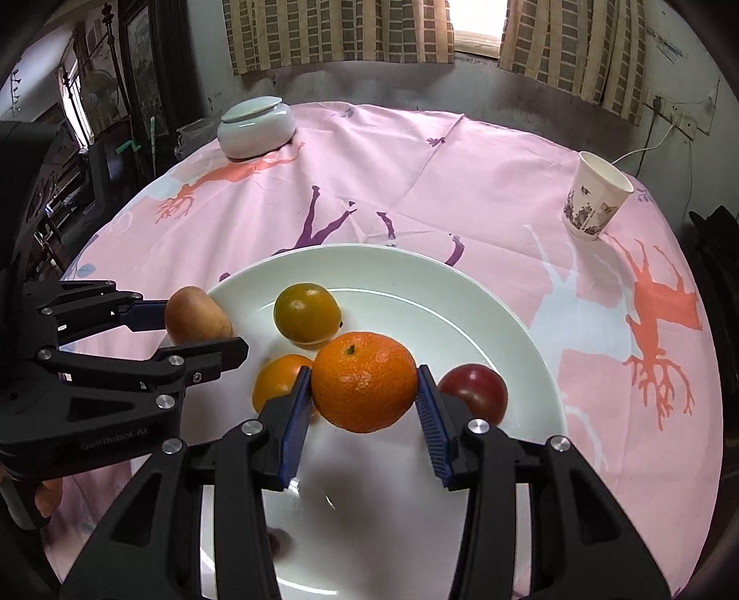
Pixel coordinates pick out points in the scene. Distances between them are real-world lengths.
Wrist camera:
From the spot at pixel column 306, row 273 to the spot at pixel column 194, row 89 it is 166 cm.
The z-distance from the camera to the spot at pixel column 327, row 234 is 26 cm.
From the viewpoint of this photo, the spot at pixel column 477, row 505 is 5 cm away.
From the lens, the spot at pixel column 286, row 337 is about 17 cm away.
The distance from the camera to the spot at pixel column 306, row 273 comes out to 20 cm.
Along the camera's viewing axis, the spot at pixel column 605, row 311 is 18 cm out.
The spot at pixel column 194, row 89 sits 101 cm from the camera.
